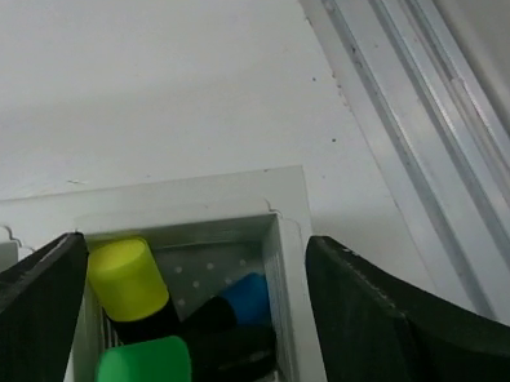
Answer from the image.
How far to the left or right of where the gripper is pointing is the yellow-ended highlighter at pixel x=127, y=283?
=> From here, 2.5 centimetres to the left.
How far forward is the yellow-ended highlighter at pixel x=127, y=283, measured from the fingertips along where the gripper points?
=> Still 1.3 centimetres.
How far should the hand move laterally to line up with the blue-ended highlighter at pixel x=242, y=305?
=> My estimate is 2.2 centimetres to the right.
Should the hand be moved left or right to match up with the green-ended highlighter at pixel x=150, y=380?
=> Left, as far as I can tell.
After a 6 centimetres push forward along its pointing axis, is the end effector still shy of the blue-ended highlighter at pixel x=242, y=305? Write 1 for yes and 0 for no.
=> 0
